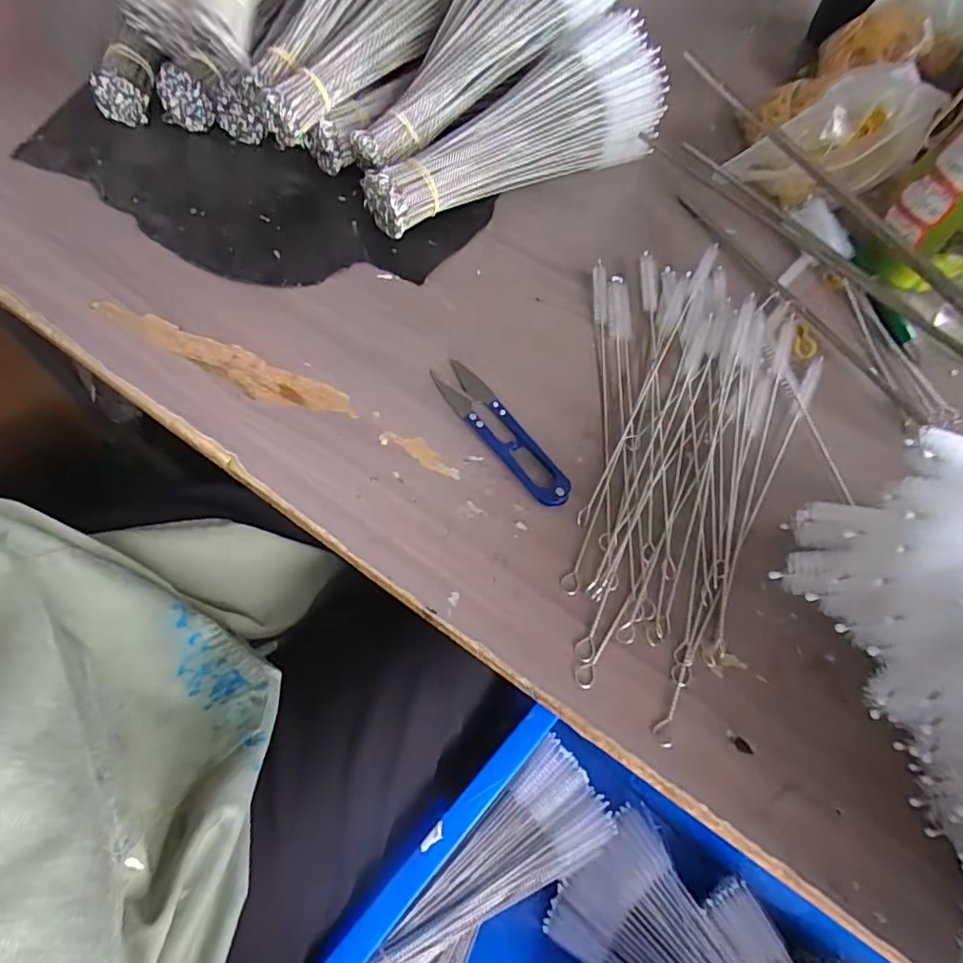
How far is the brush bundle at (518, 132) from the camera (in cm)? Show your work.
Edges: (388, 237), (661, 57)
Actual size: about 25.3 cm
Size in pixels = sqrt((661 - 388)^2 + (237 - 57)^2) = 327 px
Focal length: about 540 px
Depth = focal length * actual size / size in pixels = 540 * 25.3 / 327 = 41.8 cm
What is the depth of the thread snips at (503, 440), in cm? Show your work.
Edges: (449, 361), (568, 499)
Actual size: about 11.0 cm
Size in pixels = sqrt((568 - 449)^2 + (499 - 361)^2) = 182 px
Depth = focal length * actual size / size in pixels = 540 * 11.0 / 182 = 32.6 cm
